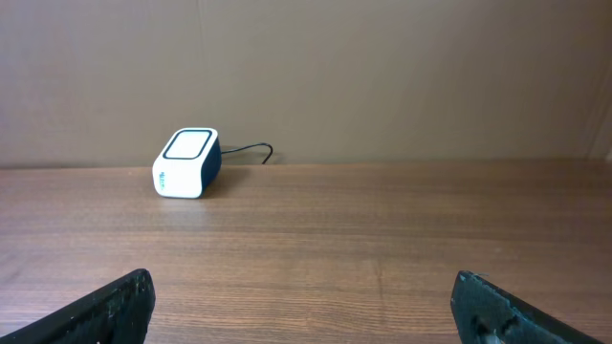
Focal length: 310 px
> how far is it the point at (253, 235) to the point at (420, 90)
1: 0.399 m 2: 0.241 m
1: 0.399 m
> Check whether the distance from the camera to the point at (21, 157) exceeds 2 m.
1: No 2: Yes
1: No
> Depth reading at the point at (420, 90)?
1: 0.574 m 2: 0.385 m 3: 0.258 m 4: 0.855 m
1: 0.574 m
> depth of the point at (371, 170)
1: 0.376 m 2: 0.596 m
2: 0.596 m
> which of the point at (253, 235) and the point at (397, 102) does the camera see from farther away
1: the point at (397, 102) 2: the point at (253, 235)
1: the point at (397, 102)
> How far back from the lens is the point at (452, 104)?
1: 0.580 m 2: 1.027 m
1: 0.580 m
